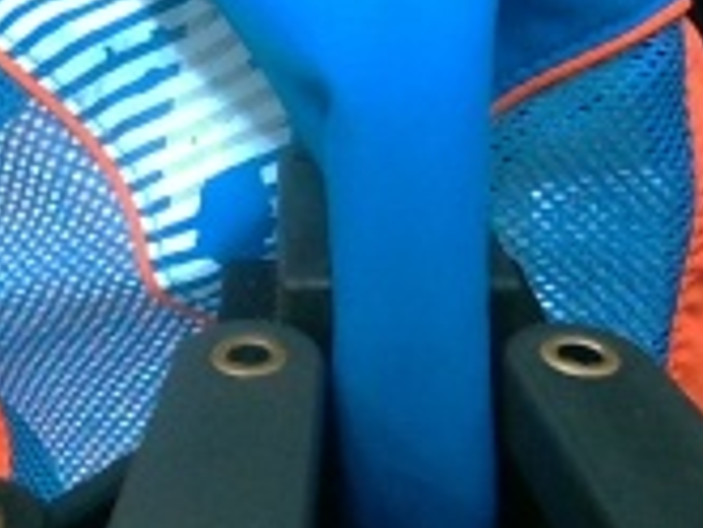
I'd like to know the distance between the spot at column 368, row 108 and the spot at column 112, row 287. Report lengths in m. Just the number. 0.048
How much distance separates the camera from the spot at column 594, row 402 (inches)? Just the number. 2.8
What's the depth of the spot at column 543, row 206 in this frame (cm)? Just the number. 11.5
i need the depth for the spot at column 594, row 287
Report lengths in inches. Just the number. 4.5
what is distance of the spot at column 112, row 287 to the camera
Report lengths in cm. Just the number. 11.4
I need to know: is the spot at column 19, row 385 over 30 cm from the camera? No.
